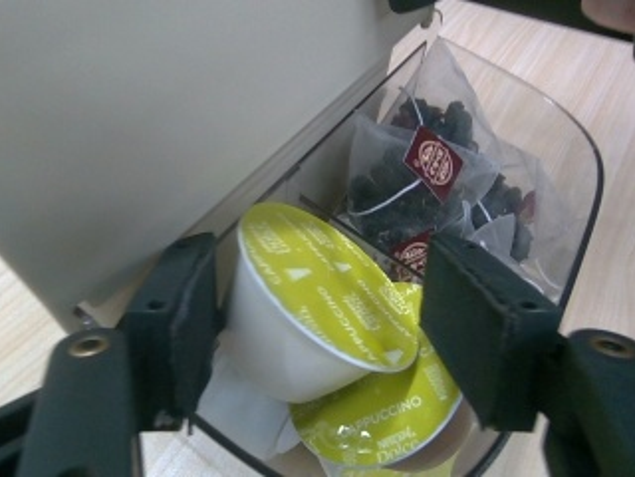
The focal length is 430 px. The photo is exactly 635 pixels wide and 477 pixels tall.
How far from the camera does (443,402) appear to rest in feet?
0.30

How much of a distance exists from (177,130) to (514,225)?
12.2 cm

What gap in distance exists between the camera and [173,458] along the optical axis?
18.2cm

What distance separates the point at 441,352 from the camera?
0.09 meters

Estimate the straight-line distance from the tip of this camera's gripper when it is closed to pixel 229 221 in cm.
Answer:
2.7

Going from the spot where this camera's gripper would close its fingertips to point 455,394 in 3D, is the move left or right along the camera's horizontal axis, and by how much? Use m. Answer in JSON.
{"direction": "right", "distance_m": 0.028}

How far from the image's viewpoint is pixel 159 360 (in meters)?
0.06

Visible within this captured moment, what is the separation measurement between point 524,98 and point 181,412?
15.8 cm

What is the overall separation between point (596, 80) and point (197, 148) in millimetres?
402

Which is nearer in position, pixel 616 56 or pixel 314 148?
pixel 314 148

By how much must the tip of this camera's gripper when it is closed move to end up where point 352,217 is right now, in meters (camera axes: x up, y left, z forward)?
(0.015, -0.013, 0.039)

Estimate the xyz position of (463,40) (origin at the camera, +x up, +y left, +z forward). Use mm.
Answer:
(184, -135, 414)

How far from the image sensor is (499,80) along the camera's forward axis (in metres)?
0.17

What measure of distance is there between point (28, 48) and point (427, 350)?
88 millimetres

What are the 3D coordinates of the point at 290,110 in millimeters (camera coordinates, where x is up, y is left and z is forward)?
(36, 8, 121)

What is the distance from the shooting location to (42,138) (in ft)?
0.21

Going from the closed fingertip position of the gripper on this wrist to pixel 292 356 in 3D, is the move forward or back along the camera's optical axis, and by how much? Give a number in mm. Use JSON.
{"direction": "back", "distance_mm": 35}

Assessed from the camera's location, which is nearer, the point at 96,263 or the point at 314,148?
the point at 96,263

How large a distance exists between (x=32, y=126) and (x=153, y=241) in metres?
0.03

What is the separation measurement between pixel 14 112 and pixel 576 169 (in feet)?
0.52

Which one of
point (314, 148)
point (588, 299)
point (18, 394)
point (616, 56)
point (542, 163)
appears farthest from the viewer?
point (616, 56)

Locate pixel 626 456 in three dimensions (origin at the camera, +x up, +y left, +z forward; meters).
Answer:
(-0.023, -0.032, 0.048)

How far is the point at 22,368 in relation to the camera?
0.20 m

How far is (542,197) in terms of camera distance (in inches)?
6.45

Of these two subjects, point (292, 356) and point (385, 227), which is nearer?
point (292, 356)

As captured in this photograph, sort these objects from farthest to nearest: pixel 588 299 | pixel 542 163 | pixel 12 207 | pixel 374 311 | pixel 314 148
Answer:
pixel 588 299, pixel 542 163, pixel 314 148, pixel 374 311, pixel 12 207

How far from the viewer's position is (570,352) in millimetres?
65
